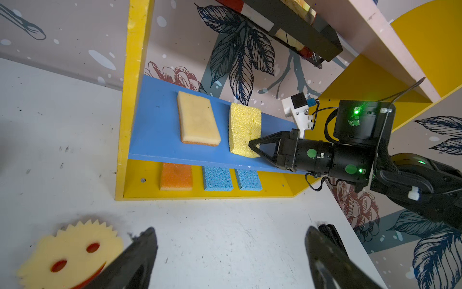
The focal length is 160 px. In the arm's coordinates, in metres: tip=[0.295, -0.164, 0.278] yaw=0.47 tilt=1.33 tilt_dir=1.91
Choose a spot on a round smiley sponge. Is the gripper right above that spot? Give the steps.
Round smiley sponge: at (69, 258)
Going straight down, the gripper lands: below the picture
Offset right in the picture ≈ -0.115 m
Offset up in the picture ≈ 0.028 m
Picture right, in the arm's axes = (cos(yaw), sin(yaw)) = (cos(0.47), sin(0.47)) = (0.892, 0.453)
Picture up, in the arm's axes = (-sin(yaw), cos(yaw)) = (-0.453, 0.892)
Move = offset right × picture right + offset up × picture up = -0.115 × (0.892, 0.453) + 0.028 × (-0.453, 0.892) = (-0.115, -0.027) m
Target = tip + move = (0.295, -0.164) + (-0.115, -0.027) = (0.180, -0.191) m
Length of the move = √((-0.115)² + (-0.027)²) = 0.118 m
Lined up (within 0.02 m)? 0.118 ≥ 0.02, so no
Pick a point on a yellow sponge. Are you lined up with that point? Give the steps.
Yellow sponge: at (244, 115)
Going straight down, the gripper lands: below the picture
Offset right in the picture ≈ 0.084 m
Offset up in the picture ≈ 0.277 m
Picture right, in the arm's axes = (cos(yaw), sin(yaw)) = (cos(0.47), sin(0.47)) = (0.892, 0.453)
Picture up, in the arm's axes = (-sin(yaw), cos(yaw)) = (-0.453, 0.892)
Move = offset right × picture right + offset up × picture up = 0.084 × (0.892, 0.453) + 0.277 × (-0.453, 0.892) = (-0.051, 0.285) m
Target = tip + move = (0.295, -0.164) + (-0.051, 0.285) = (0.244, 0.121) m
Length of the move = √((-0.051)² + 0.285²) = 0.290 m
Lined up (within 0.02 m)? 0.290 ≥ 0.02, so no
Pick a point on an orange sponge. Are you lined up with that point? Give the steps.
Orange sponge: at (177, 174)
Going straight down, the gripper lands: below the picture
Offset right in the picture ≈ -0.010 m
Offset up in the picture ≈ 0.191 m
Picture right, in the arm's axes = (cos(yaw), sin(yaw)) = (cos(0.47), sin(0.47)) = (0.892, 0.453)
Picture up, in the arm's axes = (-sin(yaw), cos(yaw)) = (-0.453, 0.892)
Move = offset right × picture right + offset up × picture up = -0.010 × (0.892, 0.453) + 0.191 × (-0.453, 0.892) = (-0.095, 0.166) m
Target = tip + move = (0.295, -0.164) + (-0.095, 0.166) = (0.200, 0.002) m
Length of the move = √((-0.095)² + 0.166²) = 0.191 m
Lined up (within 0.02 m)? 0.191 ≥ 0.02, so no
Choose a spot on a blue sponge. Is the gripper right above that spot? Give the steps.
Blue sponge: at (247, 177)
Going straight down, the gripper lands: below the picture
Offset right in the picture ≈ 0.189 m
Offset up in the picture ≈ 0.252 m
Picture right, in the arm's axes = (cos(yaw), sin(yaw)) = (cos(0.47), sin(0.47)) = (0.892, 0.453)
Picture up, in the arm's axes = (-sin(yaw), cos(yaw)) = (-0.453, 0.892)
Move = offset right × picture right + offset up × picture up = 0.189 × (0.892, 0.453) + 0.252 × (-0.453, 0.892) = (0.054, 0.310) m
Target = tip + move = (0.295, -0.164) + (0.054, 0.310) = (0.349, 0.146) m
Length of the move = √(0.054² + 0.310²) = 0.315 m
Lined up (within 0.02 m)? 0.315 ≥ 0.02, so no
